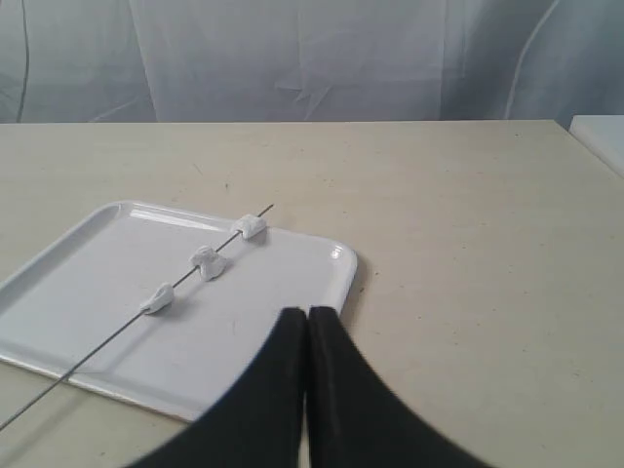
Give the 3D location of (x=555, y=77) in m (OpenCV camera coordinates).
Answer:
(0.379, -0.212, 0.750)

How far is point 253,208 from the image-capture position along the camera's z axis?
1.627ft

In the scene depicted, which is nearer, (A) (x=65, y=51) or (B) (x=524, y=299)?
(B) (x=524, y=299)

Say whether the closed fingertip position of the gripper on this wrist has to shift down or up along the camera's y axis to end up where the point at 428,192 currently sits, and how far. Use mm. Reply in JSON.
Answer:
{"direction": "up", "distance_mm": 55}

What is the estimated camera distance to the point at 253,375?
84 mm

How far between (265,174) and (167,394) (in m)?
0.301

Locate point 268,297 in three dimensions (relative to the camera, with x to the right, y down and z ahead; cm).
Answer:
(-3.3, 6.6, 37.9)

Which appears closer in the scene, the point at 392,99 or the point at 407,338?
the point at 407,338

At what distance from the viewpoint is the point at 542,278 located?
40.2 cm

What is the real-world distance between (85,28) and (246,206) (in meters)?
0.473

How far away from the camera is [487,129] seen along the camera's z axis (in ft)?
2.162

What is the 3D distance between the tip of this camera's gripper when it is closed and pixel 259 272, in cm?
28.9

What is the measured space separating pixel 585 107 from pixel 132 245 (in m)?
0.717

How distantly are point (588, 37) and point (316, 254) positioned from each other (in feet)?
1.898

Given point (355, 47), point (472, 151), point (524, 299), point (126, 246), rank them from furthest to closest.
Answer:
point (355, 47), point (472, 151), point (126, 246), point (524, 299)

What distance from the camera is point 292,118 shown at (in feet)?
2.678

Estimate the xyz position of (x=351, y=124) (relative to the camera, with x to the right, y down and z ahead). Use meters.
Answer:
(0.058, -0.128, 0.680)

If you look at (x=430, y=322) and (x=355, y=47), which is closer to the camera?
(x=430, y=322)

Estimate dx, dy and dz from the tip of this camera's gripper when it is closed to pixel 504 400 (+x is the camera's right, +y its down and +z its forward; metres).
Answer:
(0.123, 0.086, 0.186)

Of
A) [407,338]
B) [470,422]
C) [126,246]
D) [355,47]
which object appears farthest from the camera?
[355,47]

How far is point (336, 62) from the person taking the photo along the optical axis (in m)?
0.756

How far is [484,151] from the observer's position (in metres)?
0.602

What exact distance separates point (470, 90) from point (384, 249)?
44.5 cm

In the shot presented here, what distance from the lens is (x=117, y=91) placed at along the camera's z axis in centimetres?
81.3

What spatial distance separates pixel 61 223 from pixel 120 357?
0.202 m

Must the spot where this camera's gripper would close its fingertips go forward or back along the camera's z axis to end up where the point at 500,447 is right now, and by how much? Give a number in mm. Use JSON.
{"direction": "forward", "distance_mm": 160}

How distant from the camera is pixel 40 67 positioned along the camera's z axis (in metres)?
0.798
